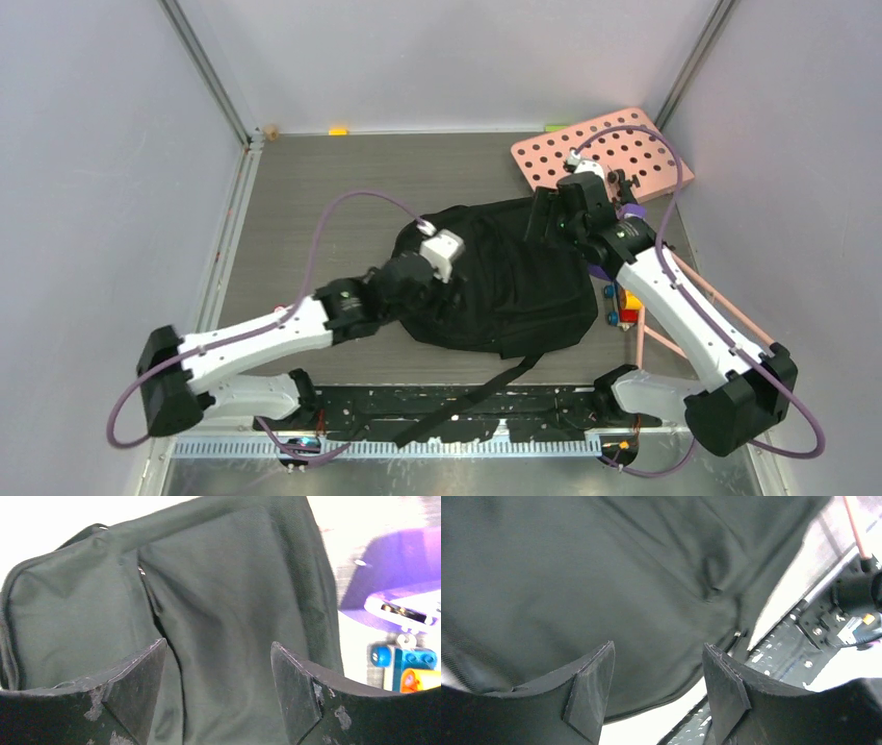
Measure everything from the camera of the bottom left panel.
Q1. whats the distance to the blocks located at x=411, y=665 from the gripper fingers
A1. Approx. 244mm.

